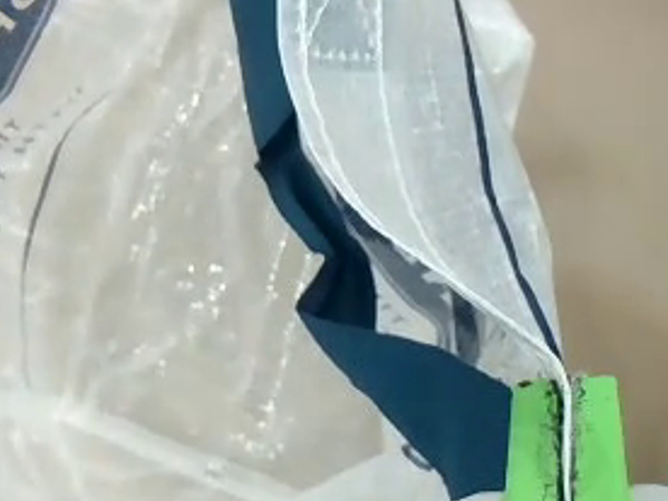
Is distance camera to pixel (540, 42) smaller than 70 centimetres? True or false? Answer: true
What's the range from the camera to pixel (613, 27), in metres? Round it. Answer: Estimated at 0.38 metres.
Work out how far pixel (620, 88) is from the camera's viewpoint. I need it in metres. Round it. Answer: 0.37 metres from the camera.
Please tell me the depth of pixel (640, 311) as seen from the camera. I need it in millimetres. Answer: That's 356 millimetres.
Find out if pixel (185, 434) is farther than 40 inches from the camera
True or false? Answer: false
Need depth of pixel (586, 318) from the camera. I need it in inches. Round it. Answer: Close to 14 inches.
